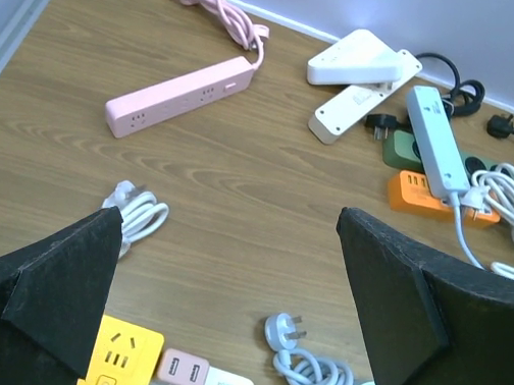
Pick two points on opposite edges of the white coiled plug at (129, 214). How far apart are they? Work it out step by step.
Real size: about 5.8 cm
Opposite edges: (112, 192), (146, 236)
Size in pixels = sqrt((146 - 112)^2 + (236 - 192)^2) = 56 px
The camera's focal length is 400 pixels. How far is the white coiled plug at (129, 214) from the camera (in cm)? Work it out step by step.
Distance = focal length * real size / size in pixels = 400 * 5.8 / 56 = 41.4 cm
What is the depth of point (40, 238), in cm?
40.7
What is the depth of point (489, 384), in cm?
6.4
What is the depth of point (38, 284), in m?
0.092
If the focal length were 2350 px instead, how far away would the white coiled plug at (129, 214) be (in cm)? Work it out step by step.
Distance = focal length * real size / size in pixels = 2350 * 5.8 / 56 = 243.4 cm
